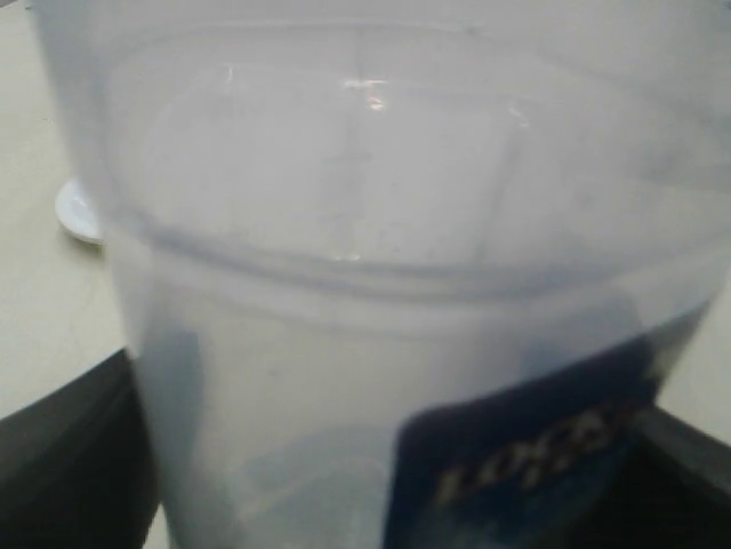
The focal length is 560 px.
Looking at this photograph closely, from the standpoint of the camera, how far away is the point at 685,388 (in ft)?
0.649

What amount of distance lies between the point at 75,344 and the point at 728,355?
0.773 feet

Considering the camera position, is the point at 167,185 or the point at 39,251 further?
the point at 167,185

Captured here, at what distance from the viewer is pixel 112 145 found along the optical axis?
0.945 feet

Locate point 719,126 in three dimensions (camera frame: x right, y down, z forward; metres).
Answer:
(0.234, -0.080, 0.373)

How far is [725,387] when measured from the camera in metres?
0.199

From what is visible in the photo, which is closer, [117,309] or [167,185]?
[117,309]

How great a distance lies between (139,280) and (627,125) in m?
0.315

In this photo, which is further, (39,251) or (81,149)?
(81,149)

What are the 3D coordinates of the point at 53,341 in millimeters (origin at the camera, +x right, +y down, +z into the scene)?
(-107, 32, 196)

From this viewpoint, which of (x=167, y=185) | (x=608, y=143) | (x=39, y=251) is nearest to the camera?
(x=39, y=251)

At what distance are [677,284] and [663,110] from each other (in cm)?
19.7

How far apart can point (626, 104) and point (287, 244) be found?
0.282 m

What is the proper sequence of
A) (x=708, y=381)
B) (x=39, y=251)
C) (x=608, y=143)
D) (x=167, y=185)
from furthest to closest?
(x=608, y=143)
(x=167, y=185)
(x=39, y=251)
(x=708, y=381)

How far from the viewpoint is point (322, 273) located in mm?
216

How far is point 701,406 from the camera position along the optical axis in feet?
0.628

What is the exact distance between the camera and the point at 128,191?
0.848 feet

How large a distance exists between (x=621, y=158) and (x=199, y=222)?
236mm

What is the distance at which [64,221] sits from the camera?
23.5 cm

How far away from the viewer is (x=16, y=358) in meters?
0.190

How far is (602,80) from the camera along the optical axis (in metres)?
0.426

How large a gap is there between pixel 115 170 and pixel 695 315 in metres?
0.264

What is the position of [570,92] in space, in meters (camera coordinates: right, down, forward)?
(0.149, -0.113, 0.407)
